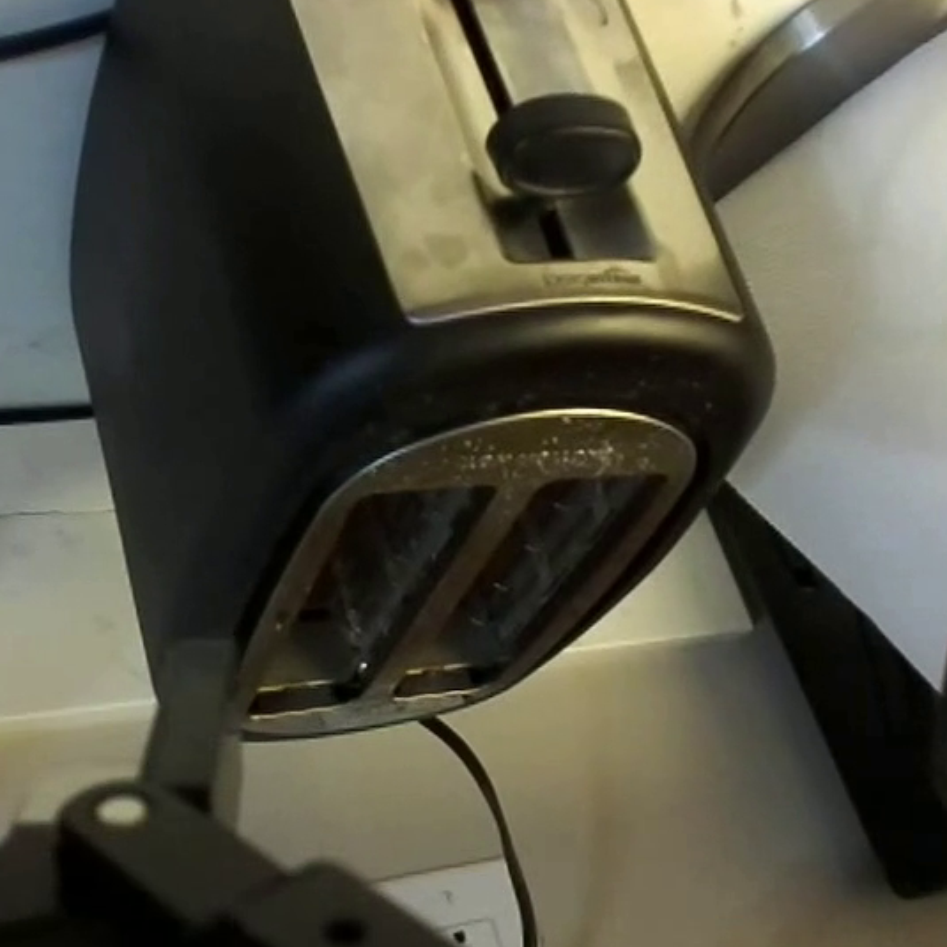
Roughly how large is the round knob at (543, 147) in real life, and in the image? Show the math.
Real size ≈ 3.3 cm
Endpoints: (490, 155), (635, 135)
Size in the image = √((635 − 490)² + (155 − 135)²) = 146 px
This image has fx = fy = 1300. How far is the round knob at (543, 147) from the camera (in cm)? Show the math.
Depth = focal length × real size / size in the image = 1300 × 3.3 / 146 = 29.4 cm
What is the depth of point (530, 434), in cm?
30.9
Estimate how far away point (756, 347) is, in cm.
31.7
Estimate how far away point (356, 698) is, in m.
0.442
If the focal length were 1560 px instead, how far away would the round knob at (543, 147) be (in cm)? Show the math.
Depth = focal length × real size / size in the image = 1560 × 3.3 / 146 = 35.3 cm
